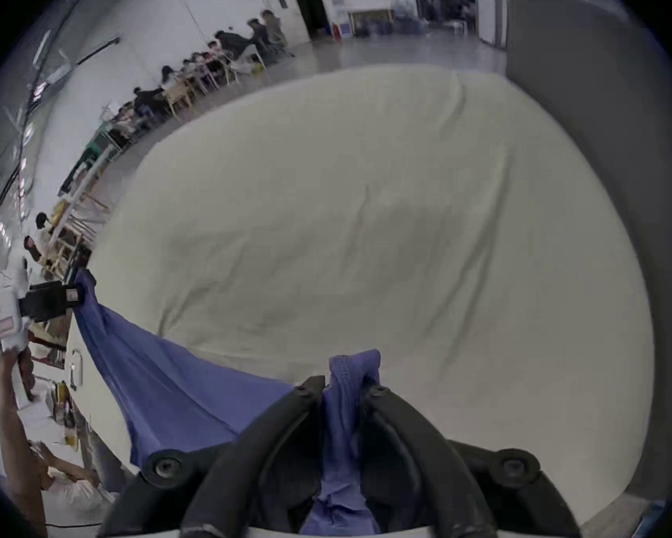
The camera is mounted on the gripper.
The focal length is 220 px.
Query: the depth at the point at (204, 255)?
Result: I'd say 15.9 inches.
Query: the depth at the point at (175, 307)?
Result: I'd say 14.6 inches.
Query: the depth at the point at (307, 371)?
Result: I'd say 10.7 inches.
